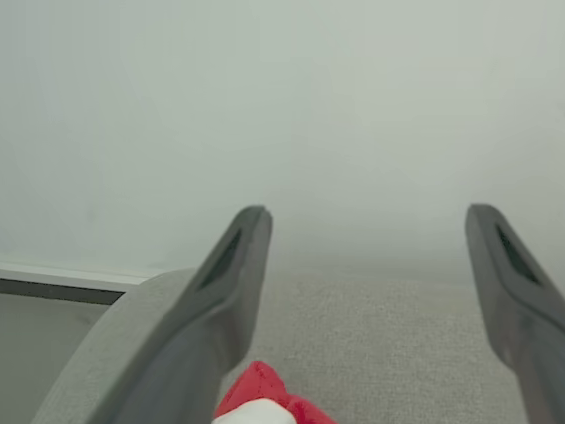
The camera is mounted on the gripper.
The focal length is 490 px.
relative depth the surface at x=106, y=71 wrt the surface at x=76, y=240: -18.9cm
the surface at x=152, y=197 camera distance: 68.8cm
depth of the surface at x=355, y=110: 54.7cm
